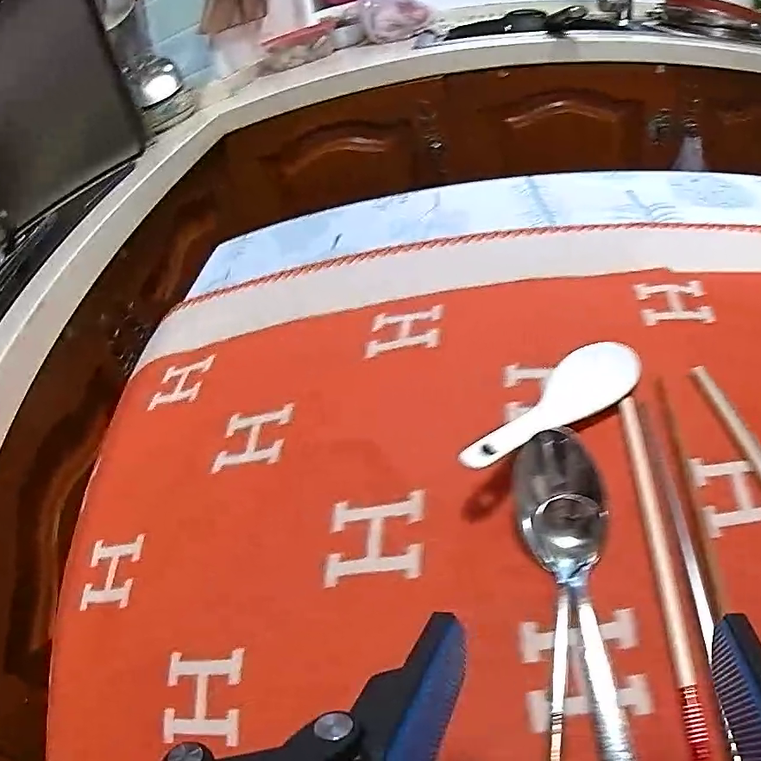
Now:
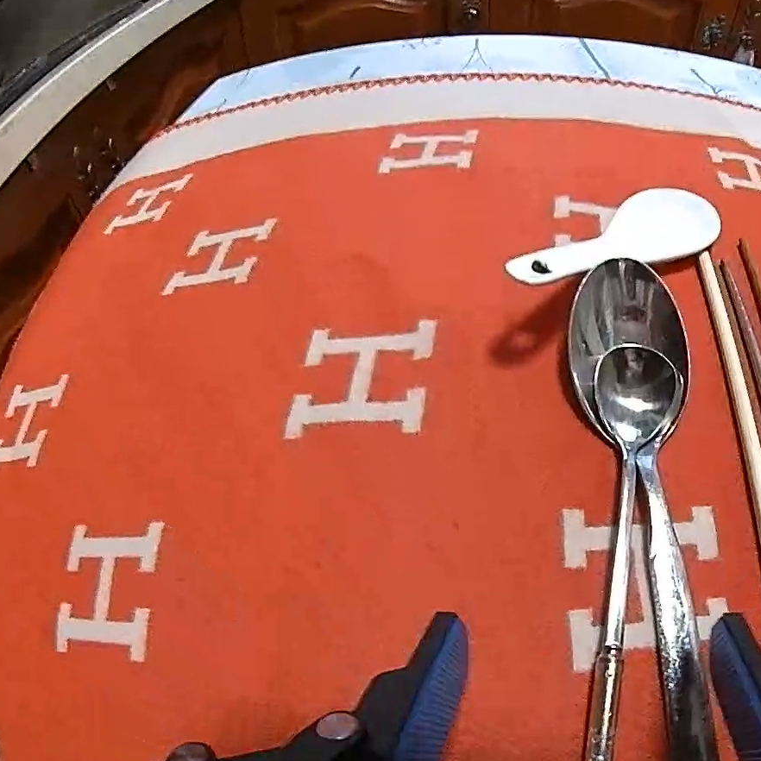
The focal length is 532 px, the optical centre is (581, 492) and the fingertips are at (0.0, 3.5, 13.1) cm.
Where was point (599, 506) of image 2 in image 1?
[546, 618]
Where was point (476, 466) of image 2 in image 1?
[460, 597]
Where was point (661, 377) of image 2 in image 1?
[585, 518]
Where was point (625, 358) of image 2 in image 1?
[557, 508]
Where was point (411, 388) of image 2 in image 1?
[411, 544]
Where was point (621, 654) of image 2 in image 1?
[565, 718]
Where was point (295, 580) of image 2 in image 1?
[343, 684]
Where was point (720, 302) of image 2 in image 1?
[636, 441]
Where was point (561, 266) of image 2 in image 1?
[503, 445]
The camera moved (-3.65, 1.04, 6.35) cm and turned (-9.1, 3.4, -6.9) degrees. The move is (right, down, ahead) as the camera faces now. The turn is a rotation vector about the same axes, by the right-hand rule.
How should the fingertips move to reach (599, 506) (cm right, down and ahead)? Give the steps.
In image 1: (546, 618)
Lens distortion: small
Corrected for the turn = (546, 618) rotated by (9.1, -3.4, 6.9) degrees = (506, 525)
Parallax in x = 506 − 599 = -93 px
Pixels from centre = 506 − 581 = -75 px
Depth = (focal length × move right − pixels from centre × move ahead) ÷ parallax = (532 × (-3.65) − (-75) × 6.35) ÷ (-93) = (-1941.8 − (-476.25)) ÷ (-93) = -1465.55 ÷ (-93) = 15.8 cm
Right of the camera = (x − centre x) × depth ÷ focal length = (599 − 581) × 15.8 ÷ 532 = 0.5 cm
Down from the camera = (y − centre y) × depth ÷ focal length = (506 − 492) × 15.8 ÷ 532 = 0.4 cm
From the fingertips = (right, down, depth) − fingertips = (0.5, 0.4, 15.8) − (0.0, 3.5, 13.1) = (0.5, -3.1, 2.7) cm
Between the fingers? no
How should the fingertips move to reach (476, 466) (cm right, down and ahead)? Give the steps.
In image 1: (460, 597)
Lens distortion: too large to triangulate
Depth by eye ≈ 15.5 cm
Right of the camera = (x − centre x) × depth ÷ focal length = (476 − 581) × 15.5 ÷ 532 = -3.1 cm
Down from the camera = (y − centre y) × depth ÷ focal length = (466 − 492) × 15.5 ÷ 532 = -0.8 cm
From the fingertips = (right, down, depth) − fingertips = (-3.1, -0.8, 15.5) − (0.0, 3.5, 13.1) = (-3.1, -4.3, 2.4) cm
Between the fingers? no
